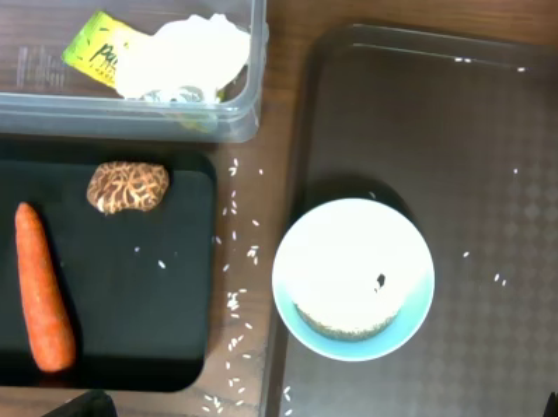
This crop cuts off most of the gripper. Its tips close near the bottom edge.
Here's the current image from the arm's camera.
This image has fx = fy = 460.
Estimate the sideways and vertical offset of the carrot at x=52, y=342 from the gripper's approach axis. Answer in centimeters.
left by 21.4 cm, then down by 14.0 cm
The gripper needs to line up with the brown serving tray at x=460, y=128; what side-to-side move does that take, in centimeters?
right by 11.0 cm
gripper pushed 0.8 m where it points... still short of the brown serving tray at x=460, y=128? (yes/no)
no
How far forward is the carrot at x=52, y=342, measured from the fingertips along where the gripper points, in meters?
0.207 m
